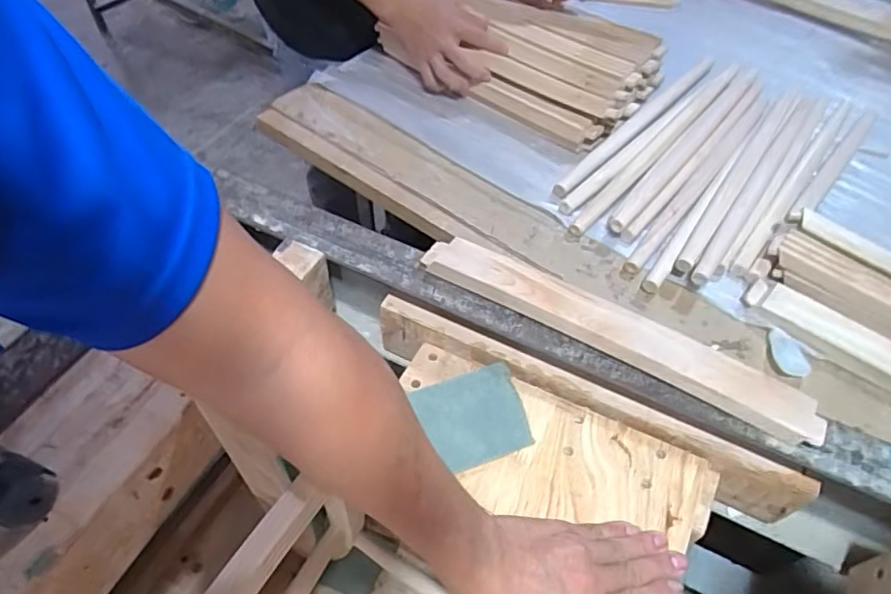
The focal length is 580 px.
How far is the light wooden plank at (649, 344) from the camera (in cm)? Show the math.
Opposite edges: (435, 246), (827, 431)
True size ~ 41.5 cm
Apparent size = sqrt((827 - 435)**2 + (431 - 246)**2) = 433 px
Depth = focal length * true size / apparent size = 580 * 41.5 / 433 = 55.6 cm
